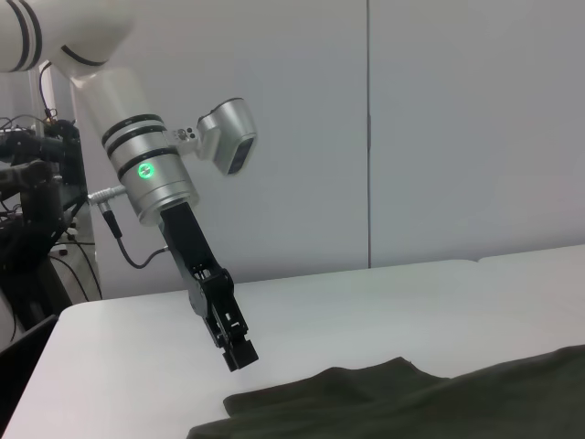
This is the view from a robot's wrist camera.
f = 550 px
Say the depth of the spot at pixel column 219, row 33.
Answer: Roughly 0.725 metres.
Seen from the camera, which is farther off, the spot at pixel column 21, row 207 or the spot at pixel column 32, row 269?
Answer: The spot at pixel column 32, row 269.
Length of the straight line joining the spot at pixel column 444, row 202 and the spot at pixel column 527, row 358?
Answer: Roughly 0.348 metres.
Has the spot at pixel column 526, row 16 got more than 2 metres of space between it and the camera? (Y/N)
Answer: N.
Does the spot at pixel column 116, row 109 appear deeper in the image than the spot at pixel column 527, row 358? (Y/N)
Answer: N.
Estimate the camera's range to the spot at pixel column 444, row 202.
Answer: Roughly 0.854 metres.
Estimate, in the real 3D scene, the distance from the spot at pixel column 32, row 269 to the spot at pixel column 21, row 207.
Answer: Roughly 0.288 metres.
